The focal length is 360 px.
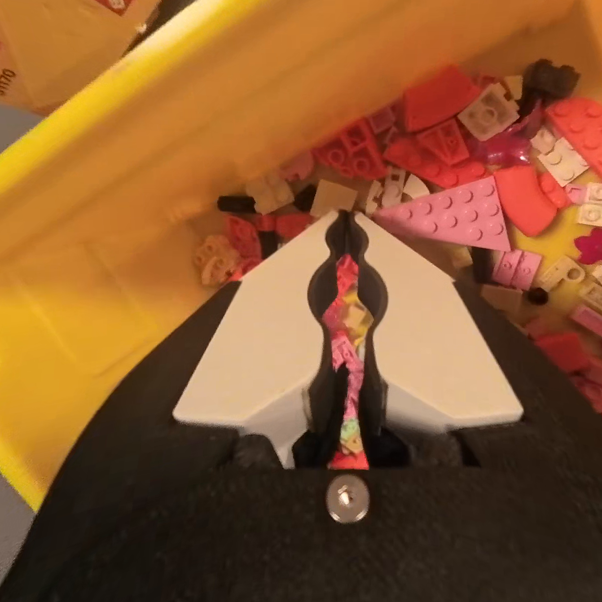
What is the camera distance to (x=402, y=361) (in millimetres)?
75

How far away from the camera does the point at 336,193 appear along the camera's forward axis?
0.148m

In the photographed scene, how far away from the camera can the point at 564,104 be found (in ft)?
0.355

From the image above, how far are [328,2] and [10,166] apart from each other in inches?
2.51

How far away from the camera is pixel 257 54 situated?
6.2 cm

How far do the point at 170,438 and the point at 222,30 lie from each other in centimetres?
6.7

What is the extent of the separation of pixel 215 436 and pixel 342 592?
1.21 inches

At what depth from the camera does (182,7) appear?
5.57 inches

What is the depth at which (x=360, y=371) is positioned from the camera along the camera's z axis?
0.580ft

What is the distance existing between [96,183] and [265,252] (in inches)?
3.36

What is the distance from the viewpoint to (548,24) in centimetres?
10.5

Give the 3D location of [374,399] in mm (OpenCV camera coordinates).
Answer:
(16, 20, 78)

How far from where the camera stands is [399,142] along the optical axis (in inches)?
5.20

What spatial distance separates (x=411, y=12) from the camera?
0.221 ft

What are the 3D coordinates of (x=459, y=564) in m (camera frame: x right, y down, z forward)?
(0.020, 0.032, 0.047)

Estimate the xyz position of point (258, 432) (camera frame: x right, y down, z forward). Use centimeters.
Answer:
(-0.6, 2.2, 6.9)
